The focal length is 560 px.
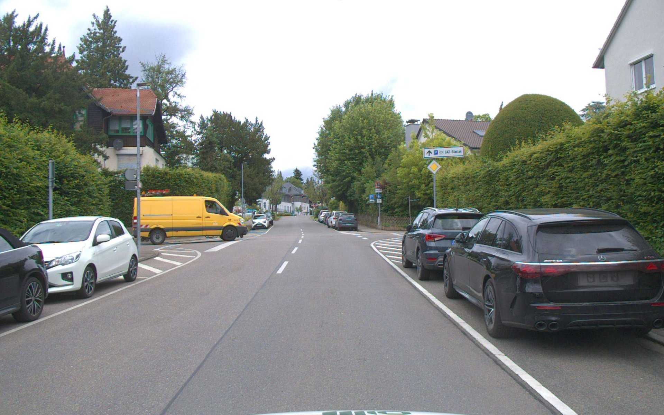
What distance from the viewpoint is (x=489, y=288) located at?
7172mm

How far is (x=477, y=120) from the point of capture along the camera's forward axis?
68393mm

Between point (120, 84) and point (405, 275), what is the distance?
178ft

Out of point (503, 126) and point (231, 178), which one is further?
point (231, 178)

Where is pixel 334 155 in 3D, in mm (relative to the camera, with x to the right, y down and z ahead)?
(-289, -5313, 64489)

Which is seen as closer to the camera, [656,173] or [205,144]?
[656,173]

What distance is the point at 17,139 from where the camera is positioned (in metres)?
16.3

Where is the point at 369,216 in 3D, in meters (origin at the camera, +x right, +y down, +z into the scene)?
(3.26, 1.17, 56.42)

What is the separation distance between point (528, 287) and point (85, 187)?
1649cm

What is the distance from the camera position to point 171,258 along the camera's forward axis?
62.7ft

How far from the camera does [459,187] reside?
74.2 feet

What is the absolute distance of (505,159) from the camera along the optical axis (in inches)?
654

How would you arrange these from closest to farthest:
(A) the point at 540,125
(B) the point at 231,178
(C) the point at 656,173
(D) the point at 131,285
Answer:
1. (C) the point at 656,173
2. (D) the point at 131,285
3. (A) the point at 540,125
4. (B) the point at 231,178

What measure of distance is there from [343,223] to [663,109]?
1619 inches

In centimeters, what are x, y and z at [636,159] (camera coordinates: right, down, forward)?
(507, -73, 947)

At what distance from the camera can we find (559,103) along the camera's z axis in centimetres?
1741

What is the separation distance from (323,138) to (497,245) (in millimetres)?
61845

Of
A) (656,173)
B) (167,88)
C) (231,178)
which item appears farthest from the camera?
(167,88)

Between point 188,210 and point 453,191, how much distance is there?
45.2 feet

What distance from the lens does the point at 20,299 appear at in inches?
311

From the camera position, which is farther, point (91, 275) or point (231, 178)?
point (231, 178)

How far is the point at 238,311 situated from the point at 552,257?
4640 mm

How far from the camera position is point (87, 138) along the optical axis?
1338 inches
